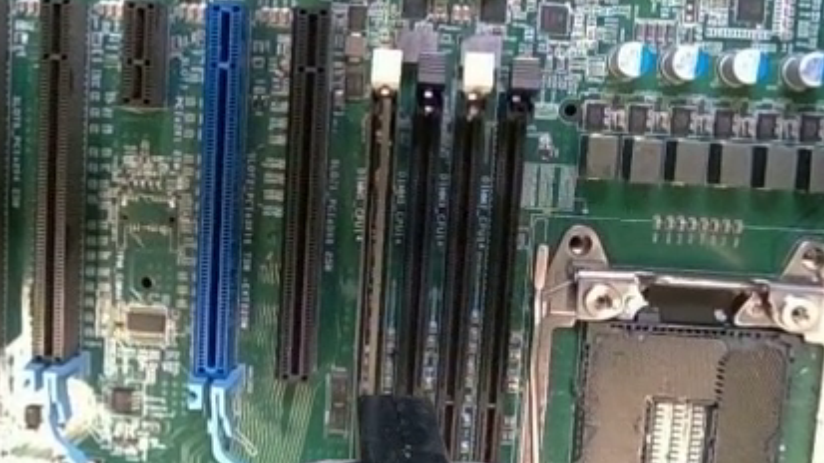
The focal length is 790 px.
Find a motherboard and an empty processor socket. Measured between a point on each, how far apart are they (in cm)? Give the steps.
Motherboard: at (156, 246), depth ≈ 19.8 cm
Empty processor socket: at (683, 406), depth ≈ 19.2 cm
Gap in the image plane ≈ 13.6 cm
Depth gap = 19.8 − 19.2 = 0.6 cm
Distance = √(gap in the image plane² + depth gap²) = √(13.6² + 0.6²) = 13.6 cm
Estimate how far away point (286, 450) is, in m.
0.201
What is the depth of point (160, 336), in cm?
20.0
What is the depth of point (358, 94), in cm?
19.1
